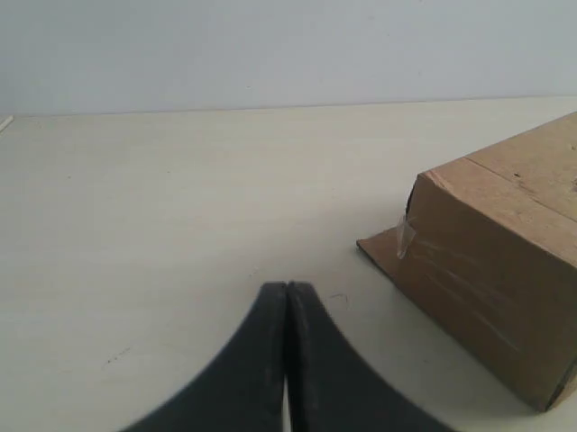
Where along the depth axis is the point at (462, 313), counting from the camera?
305 mm.
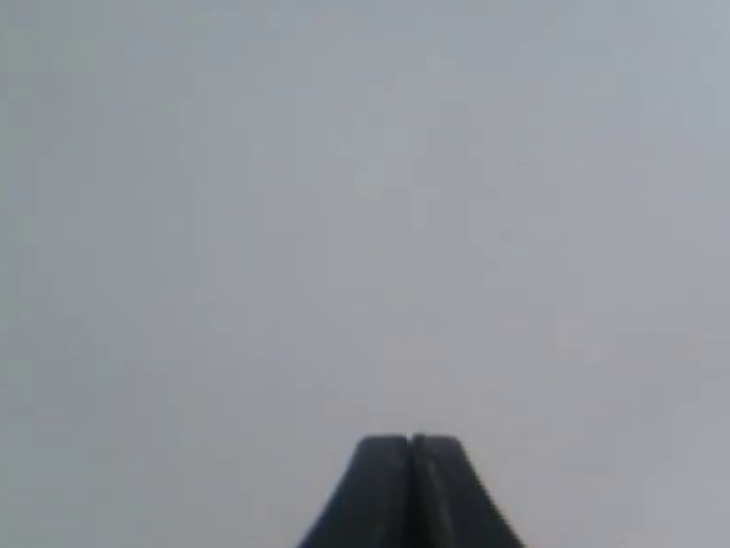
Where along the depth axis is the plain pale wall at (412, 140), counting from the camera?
633 mm.
